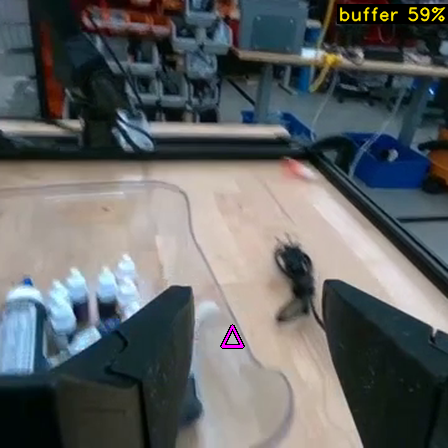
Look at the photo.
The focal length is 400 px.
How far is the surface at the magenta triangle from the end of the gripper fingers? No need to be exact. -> 255 millimeters
